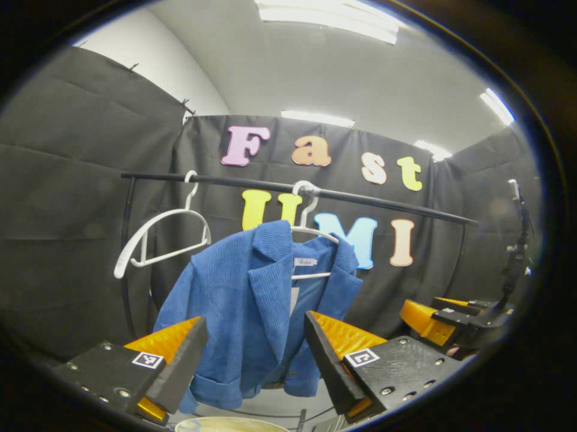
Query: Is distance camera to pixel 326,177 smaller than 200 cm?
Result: Yes
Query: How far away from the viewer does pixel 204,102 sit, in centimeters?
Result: 177.0 cm
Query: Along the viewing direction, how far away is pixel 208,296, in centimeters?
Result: 23.5 cm
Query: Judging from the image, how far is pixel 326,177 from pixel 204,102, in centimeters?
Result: 185.8 cm
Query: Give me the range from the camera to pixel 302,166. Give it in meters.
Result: 1.171 m
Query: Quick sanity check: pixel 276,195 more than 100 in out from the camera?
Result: No
